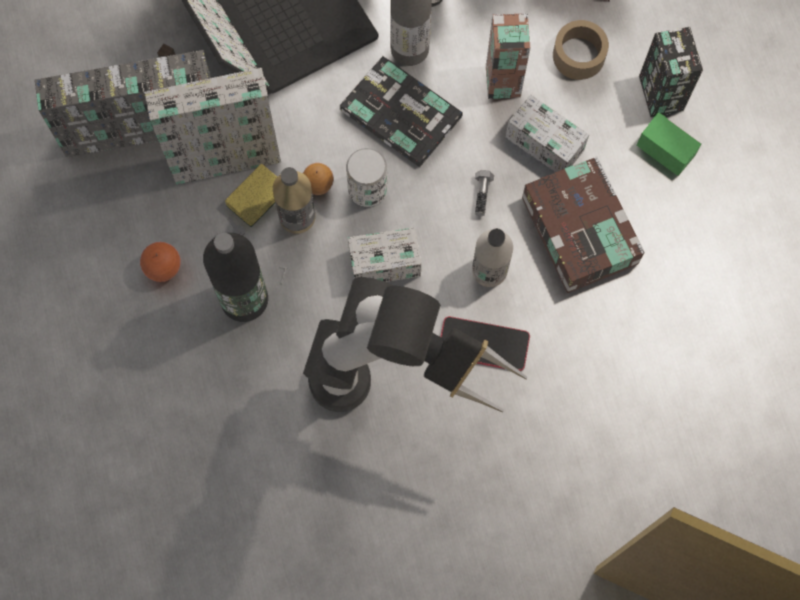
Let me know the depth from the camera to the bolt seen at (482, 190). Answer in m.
2.5 meters
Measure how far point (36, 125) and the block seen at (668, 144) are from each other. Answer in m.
1.2 meters
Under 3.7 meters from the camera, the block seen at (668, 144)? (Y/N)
Y
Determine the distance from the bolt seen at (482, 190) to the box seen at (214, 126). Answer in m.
0.5 meters
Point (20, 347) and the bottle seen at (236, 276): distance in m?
0.5 meters
